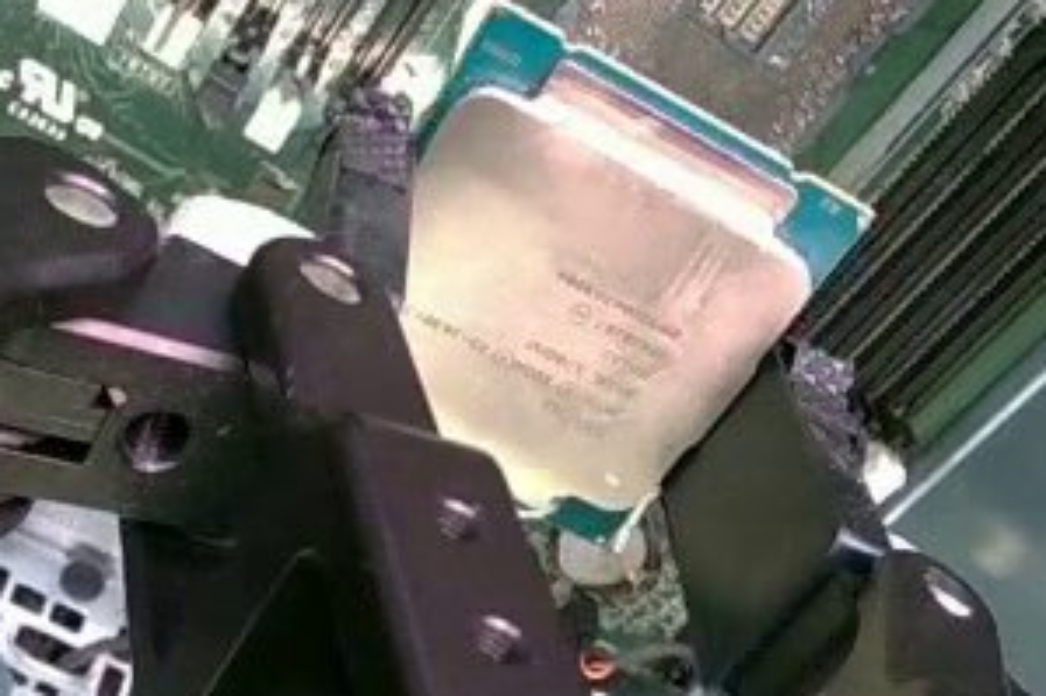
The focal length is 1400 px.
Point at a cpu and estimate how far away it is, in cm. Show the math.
Position in the image: (606, 288)
Edges: (410, 187), (745, 383)
Span in the image = sqrt((745 - 410)**2 + (383 - 187)**2) = 388 px
Physical span ~ 4.2 cm
Depth = focal length * physical span / span in the image = 1400 * 4.2 / 388 = 15.2 cm
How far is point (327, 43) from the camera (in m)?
0.240
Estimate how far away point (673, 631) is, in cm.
31.9
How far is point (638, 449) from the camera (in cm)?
15.6
